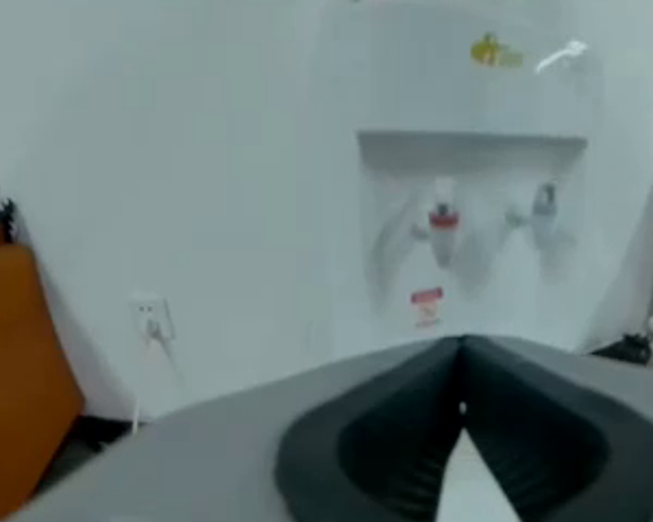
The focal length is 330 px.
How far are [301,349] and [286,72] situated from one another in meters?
0.53

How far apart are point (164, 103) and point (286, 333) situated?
18.98 inches

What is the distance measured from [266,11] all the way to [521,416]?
0.63 m

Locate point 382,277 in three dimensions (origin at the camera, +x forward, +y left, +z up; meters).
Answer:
(0.301, -0.049, -0.016)

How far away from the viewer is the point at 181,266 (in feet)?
2.14

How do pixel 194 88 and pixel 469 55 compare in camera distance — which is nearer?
pixel 469 55

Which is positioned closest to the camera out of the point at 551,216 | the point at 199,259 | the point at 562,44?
the point at 562,44

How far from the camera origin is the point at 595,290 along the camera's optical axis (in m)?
0.69

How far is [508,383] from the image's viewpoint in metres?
0.07

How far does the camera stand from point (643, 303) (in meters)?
0.72

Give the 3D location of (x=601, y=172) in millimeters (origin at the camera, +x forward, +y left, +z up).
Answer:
(569, -639, 183)

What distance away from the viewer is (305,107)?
0.54 meters

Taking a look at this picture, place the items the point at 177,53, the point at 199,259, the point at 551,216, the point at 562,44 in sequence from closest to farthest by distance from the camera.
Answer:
the point at 562,44 < the point at 551,216 < the point at 177,53 < the point at 199,259

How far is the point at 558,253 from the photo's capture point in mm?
312

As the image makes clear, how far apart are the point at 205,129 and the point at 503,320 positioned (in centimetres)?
54.8

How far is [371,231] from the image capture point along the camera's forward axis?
275 mm

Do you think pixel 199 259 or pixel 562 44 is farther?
pixel 199 259

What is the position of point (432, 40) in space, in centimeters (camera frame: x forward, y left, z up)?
(20.2, -7.1, 16.6)

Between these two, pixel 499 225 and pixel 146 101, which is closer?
pixel 499 225

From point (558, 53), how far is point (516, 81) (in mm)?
61

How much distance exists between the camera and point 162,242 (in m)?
0.64

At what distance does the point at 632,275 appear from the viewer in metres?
0.68

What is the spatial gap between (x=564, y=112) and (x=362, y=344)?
0.29 metres
